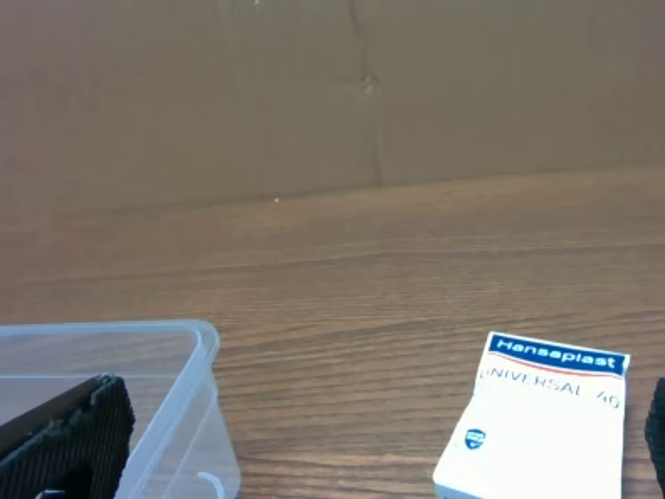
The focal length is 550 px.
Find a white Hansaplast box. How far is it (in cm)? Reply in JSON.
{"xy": [529, 459], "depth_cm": 24.5}
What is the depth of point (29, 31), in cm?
61.0
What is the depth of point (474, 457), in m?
0.250
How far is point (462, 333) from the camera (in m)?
0.389
